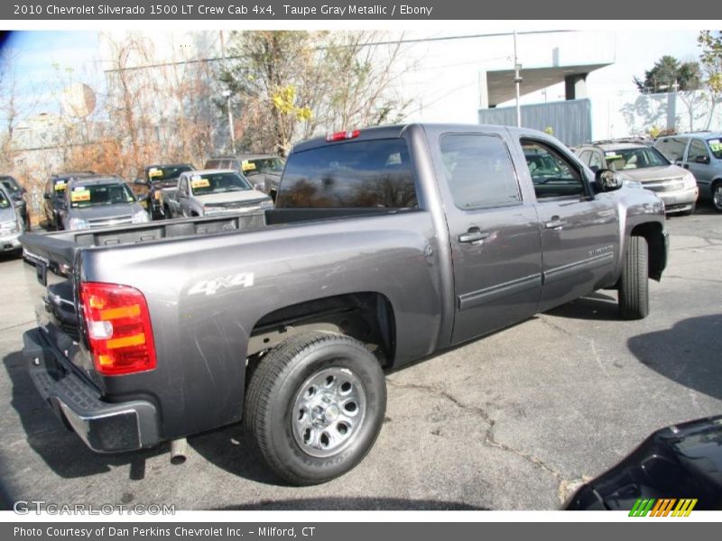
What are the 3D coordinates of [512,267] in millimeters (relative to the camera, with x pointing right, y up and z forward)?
(1112, 23, 4035)

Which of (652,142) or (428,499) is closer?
(428,499)

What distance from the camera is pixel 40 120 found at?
942 inches

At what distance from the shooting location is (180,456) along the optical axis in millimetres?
2715

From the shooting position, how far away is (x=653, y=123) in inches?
1177

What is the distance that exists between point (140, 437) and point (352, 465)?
3.87ft

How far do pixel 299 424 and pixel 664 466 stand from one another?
1802 mm

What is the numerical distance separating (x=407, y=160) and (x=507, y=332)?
246 cm

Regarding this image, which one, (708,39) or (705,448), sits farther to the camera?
(708,39)

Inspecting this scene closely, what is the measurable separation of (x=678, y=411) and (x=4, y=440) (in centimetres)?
458

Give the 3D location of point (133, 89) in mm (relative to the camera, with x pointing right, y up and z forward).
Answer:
(-10303, 8182, 24797)

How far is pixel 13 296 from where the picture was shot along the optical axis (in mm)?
8812

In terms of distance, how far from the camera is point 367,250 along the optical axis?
3199 millimetres

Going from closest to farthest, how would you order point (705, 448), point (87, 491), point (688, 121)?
point (705, 448)
point (87, 491)
point (688, 121)

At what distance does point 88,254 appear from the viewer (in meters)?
2.47

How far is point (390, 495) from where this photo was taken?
2.91 m

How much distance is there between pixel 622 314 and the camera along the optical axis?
550cm

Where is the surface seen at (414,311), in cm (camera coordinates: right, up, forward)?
(34, -26, 346)

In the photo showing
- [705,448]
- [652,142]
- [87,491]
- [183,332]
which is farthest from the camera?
[652,142]

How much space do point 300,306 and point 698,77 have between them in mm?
47856

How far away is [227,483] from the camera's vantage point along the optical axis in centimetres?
314

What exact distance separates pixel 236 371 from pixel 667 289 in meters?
5.84

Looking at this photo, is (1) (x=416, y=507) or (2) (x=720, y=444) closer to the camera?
(2) (x=720, y=444)
